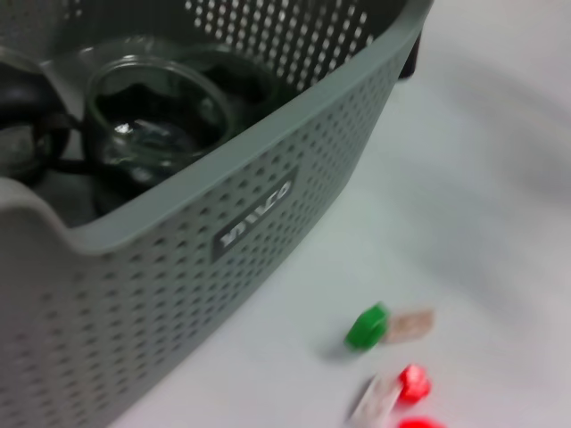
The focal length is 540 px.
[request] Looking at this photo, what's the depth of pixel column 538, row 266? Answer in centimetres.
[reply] 38.7 cm
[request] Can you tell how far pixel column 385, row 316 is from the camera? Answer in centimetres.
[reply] 30.0 cm
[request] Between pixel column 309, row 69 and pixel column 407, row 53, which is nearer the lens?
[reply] pixel column 407, row 53
